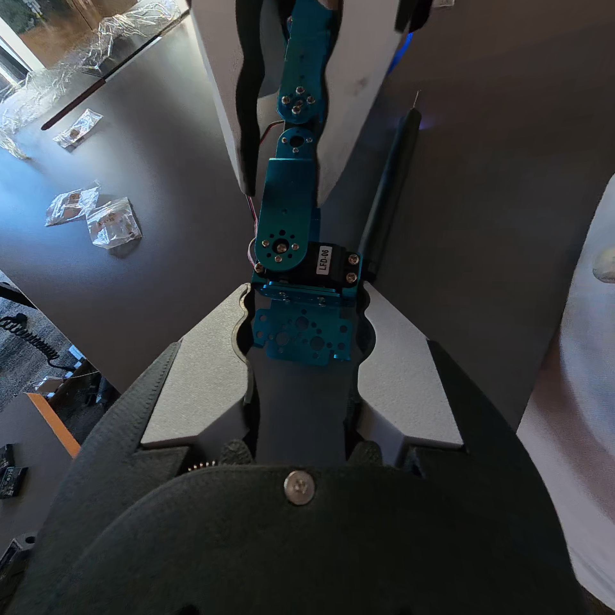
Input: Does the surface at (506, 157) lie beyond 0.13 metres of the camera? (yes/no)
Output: Yes.
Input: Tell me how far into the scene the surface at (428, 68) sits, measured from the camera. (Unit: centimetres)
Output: 24.7 centimetres.
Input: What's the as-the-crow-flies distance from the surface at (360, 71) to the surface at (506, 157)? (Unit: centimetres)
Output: 16.0 centimetres.
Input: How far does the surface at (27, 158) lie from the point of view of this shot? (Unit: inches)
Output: 12.8 inches.
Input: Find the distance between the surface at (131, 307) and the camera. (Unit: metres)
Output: 0.199 metres.
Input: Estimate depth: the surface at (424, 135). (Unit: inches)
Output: 8.4 inches.
